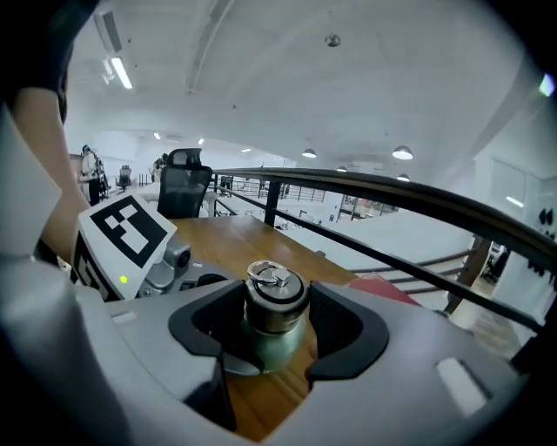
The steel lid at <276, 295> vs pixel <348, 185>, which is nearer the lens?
steel lid at <276, 295>
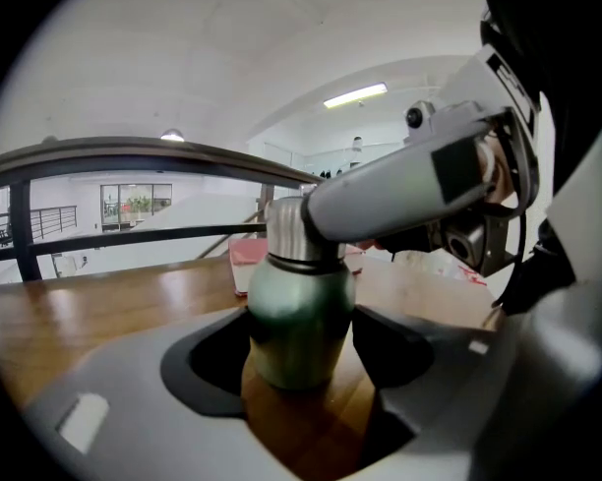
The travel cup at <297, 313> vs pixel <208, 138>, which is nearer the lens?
travel cup at <297, 313>
